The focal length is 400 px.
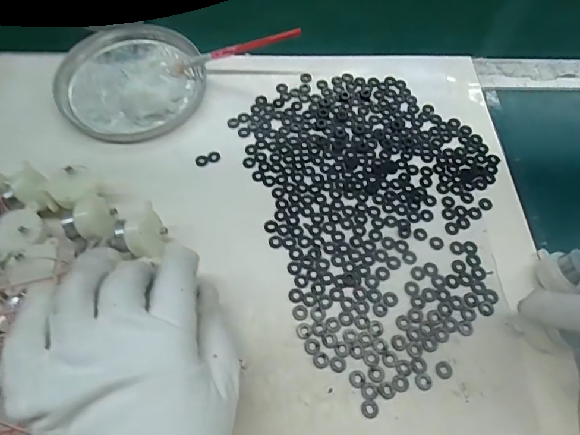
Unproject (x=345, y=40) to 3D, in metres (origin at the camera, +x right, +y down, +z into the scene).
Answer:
(0.142, -0.453, 1.032)

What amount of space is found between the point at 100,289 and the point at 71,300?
0.049 feet

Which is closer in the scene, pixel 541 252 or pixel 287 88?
pixel 541 252

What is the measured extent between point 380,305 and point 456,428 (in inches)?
3.42

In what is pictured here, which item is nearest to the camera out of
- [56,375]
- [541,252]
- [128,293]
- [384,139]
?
[56,375]

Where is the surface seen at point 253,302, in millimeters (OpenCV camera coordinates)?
(-26, 60, 284)

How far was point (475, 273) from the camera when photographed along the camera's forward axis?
29.7 centimetres

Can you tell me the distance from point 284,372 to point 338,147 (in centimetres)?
18.7

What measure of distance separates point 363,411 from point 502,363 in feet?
0.328

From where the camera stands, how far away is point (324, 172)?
335 mm

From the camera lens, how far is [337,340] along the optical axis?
27.4 centimetres

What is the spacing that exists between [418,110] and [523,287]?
0.174m

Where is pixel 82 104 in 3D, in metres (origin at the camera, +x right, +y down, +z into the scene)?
(-0.184, -0.100, 0.359)

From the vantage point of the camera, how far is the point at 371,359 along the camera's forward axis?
0.878ft

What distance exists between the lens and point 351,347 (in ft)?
0.890

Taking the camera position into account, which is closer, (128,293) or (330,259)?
(128,293)

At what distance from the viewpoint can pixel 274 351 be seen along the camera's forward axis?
270 mm

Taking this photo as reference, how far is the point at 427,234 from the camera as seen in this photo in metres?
0.311

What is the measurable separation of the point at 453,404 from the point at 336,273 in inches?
4.40

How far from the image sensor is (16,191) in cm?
28.5

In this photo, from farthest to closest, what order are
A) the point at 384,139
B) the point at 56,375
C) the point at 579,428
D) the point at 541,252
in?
the point at 384,139 → the point at 541,252 → the point at 579,428 → the point at 56,375

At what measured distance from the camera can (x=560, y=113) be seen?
1.224ft

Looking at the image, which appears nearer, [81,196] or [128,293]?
[128,293]
